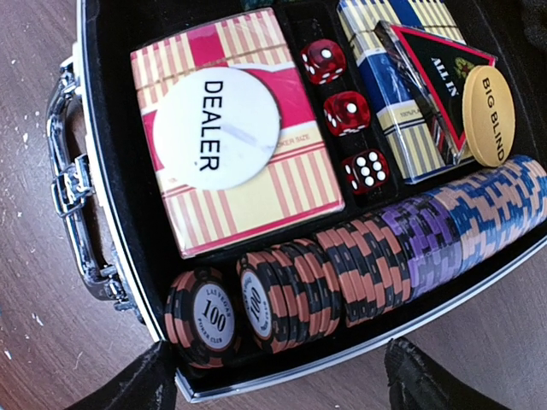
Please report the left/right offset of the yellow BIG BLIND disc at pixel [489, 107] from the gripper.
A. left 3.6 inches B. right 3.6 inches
B
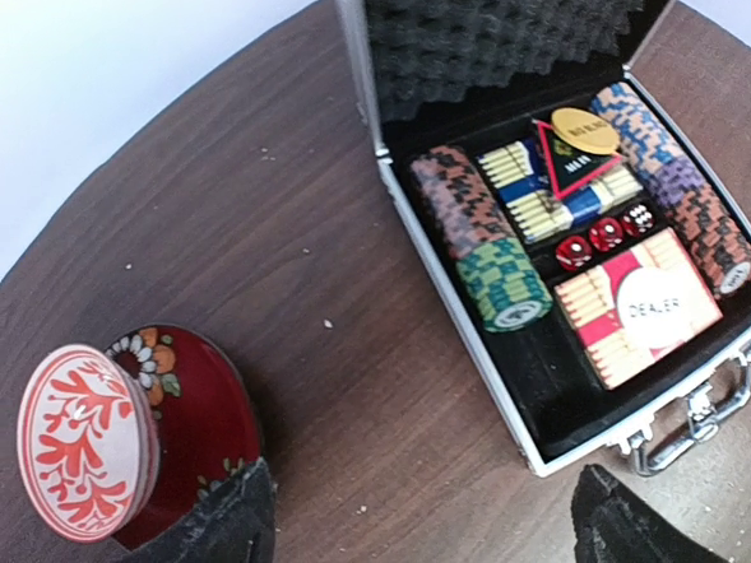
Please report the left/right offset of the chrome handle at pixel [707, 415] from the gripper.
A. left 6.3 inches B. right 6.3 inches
B
